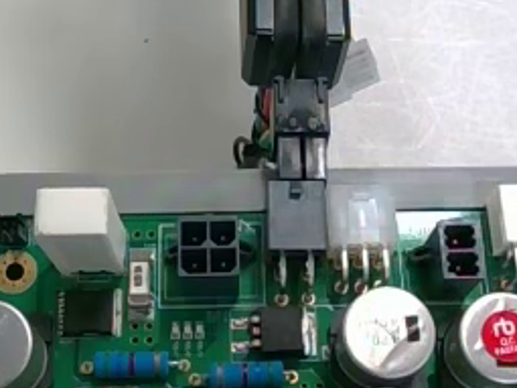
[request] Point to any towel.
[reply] can't see any towel
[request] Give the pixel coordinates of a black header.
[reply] x=294, y=222
